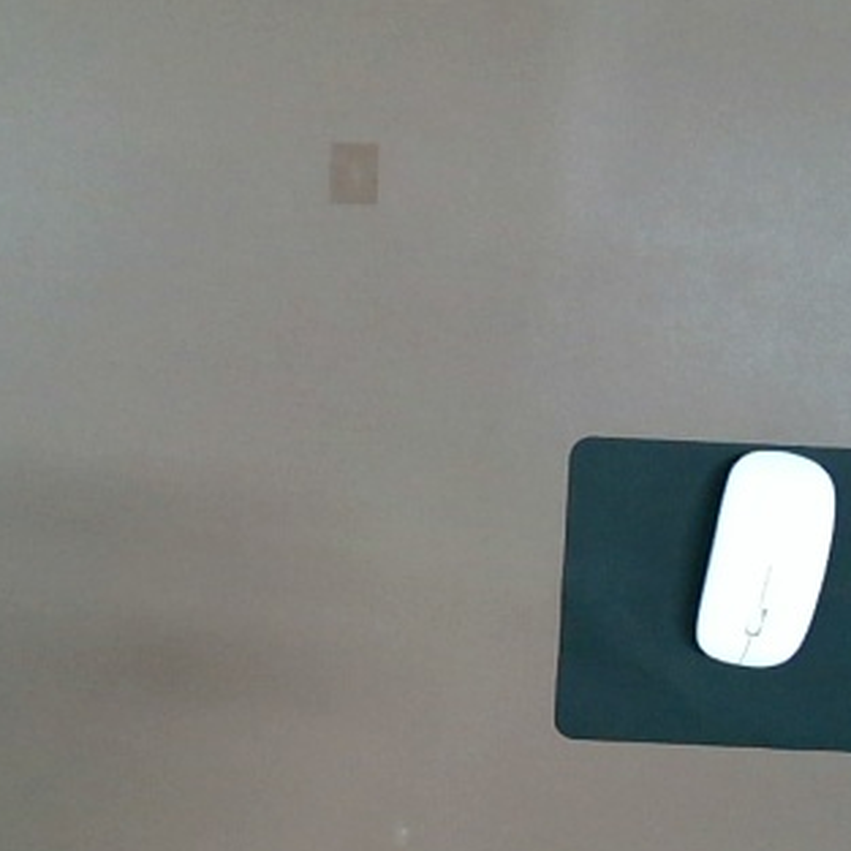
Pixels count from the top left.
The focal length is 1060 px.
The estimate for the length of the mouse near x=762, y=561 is 111 mm.
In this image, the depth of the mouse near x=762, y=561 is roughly 537 mm.
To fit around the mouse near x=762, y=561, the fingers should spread 60 mm.
